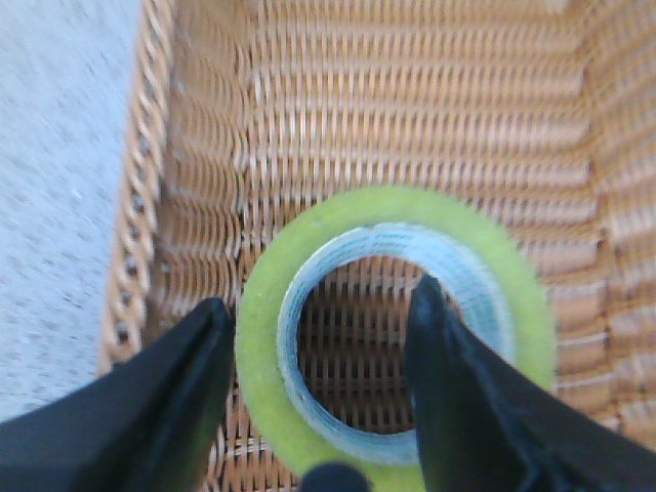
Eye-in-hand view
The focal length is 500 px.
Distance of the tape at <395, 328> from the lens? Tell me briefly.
It's 0.23m away.

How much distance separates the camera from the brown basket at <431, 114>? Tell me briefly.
Its depth is about 0.26m.

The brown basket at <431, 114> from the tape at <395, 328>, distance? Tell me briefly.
approx 0.11m

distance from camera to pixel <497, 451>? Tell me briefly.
Maybe 0.08m.

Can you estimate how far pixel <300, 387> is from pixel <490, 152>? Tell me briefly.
0.15m or so.

